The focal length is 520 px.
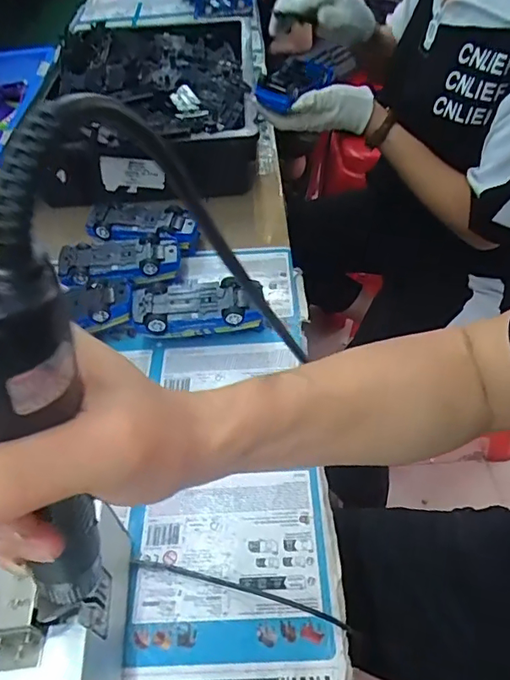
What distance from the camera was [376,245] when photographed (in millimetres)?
1032

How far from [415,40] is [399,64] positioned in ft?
0.274

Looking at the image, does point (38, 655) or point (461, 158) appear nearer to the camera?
point (38, 655)

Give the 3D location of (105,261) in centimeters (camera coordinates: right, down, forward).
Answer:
(-16.2, -8.5, 56.1)

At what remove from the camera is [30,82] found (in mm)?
851

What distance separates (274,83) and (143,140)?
184 millimetres

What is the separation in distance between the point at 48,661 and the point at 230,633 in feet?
0.405

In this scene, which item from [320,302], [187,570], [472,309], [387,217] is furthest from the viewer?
[320,302]

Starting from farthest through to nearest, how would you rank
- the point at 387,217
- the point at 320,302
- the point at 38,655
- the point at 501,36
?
the point at 320,302
the point at 387,217
the point at 501,36
the point at 38,655

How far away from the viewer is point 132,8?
57.59 inches

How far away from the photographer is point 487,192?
612mm

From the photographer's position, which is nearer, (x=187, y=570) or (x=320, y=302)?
(x=187, y=570)

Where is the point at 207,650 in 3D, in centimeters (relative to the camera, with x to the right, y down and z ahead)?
(-3.2, 20.9, 34.7)

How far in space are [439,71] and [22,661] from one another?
32.43 inches

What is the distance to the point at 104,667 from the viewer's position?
1.126 ft

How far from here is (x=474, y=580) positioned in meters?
0.510

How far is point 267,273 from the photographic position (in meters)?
0.601

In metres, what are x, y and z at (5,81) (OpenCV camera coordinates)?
(-0.426, -0.442, 0.879)

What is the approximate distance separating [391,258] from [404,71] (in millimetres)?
366

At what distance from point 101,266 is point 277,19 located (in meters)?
0.400

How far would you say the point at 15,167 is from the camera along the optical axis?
133mm

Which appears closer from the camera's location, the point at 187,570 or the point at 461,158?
the point at 187,570

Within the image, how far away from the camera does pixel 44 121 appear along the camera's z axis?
648 mm
